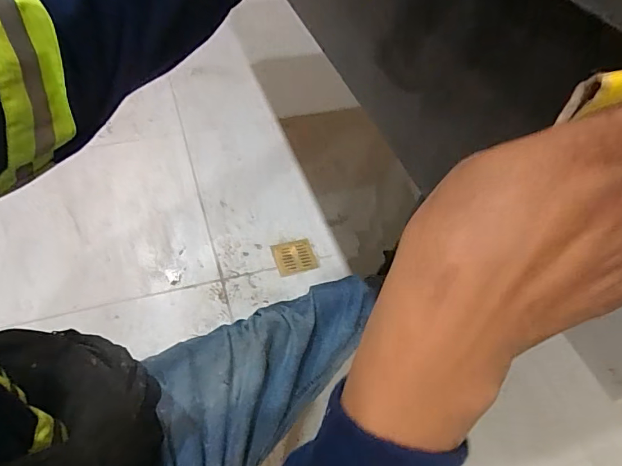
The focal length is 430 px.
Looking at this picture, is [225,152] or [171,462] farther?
[225,152]

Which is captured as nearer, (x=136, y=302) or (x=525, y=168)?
(x=525, y=168)

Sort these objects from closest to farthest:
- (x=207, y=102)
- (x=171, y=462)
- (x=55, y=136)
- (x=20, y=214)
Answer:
(x=55, y=136) < (x=171, y=462) < (x=20, y=214) < (x=207, y=102)

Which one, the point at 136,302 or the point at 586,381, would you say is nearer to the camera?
the point at 586,381

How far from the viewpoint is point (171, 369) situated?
0.559m

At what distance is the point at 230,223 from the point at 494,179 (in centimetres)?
102.6

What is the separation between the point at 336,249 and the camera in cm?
114.7

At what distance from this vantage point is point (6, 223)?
105.7 cm

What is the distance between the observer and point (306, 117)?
148.2 centimetres

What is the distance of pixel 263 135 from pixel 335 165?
27.9 centimetres

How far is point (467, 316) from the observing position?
15.6 cm

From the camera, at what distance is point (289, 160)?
1.310m

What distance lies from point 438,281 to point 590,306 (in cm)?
6.2

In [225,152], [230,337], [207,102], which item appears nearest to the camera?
[230,337]

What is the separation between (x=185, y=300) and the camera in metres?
0.989

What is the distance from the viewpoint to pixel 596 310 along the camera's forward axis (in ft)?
0.561

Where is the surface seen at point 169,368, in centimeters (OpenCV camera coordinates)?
(-19.1, 18.3, 56.1)

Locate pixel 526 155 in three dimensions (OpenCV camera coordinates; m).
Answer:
(0.081, -0.029, 0.167)

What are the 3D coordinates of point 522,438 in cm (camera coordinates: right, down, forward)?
(40.4, 39.4, 80.9)

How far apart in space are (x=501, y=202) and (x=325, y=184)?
43.95 inches

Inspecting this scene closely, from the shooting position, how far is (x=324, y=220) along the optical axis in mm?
1182

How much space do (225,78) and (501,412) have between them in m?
1.433

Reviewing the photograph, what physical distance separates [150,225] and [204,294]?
0.275 m
